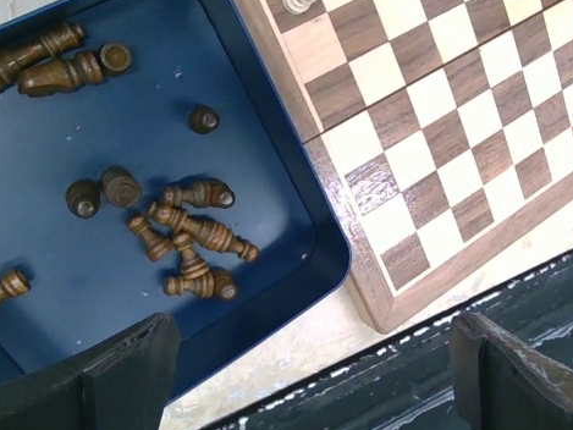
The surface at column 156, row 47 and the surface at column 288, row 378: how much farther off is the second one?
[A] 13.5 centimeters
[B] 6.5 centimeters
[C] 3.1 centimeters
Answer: B
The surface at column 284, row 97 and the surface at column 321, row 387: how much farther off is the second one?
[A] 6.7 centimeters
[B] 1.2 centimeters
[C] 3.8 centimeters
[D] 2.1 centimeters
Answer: A
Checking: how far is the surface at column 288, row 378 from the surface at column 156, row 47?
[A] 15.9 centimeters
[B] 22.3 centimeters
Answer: B
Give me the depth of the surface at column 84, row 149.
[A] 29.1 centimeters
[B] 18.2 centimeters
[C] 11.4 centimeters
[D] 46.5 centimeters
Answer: A
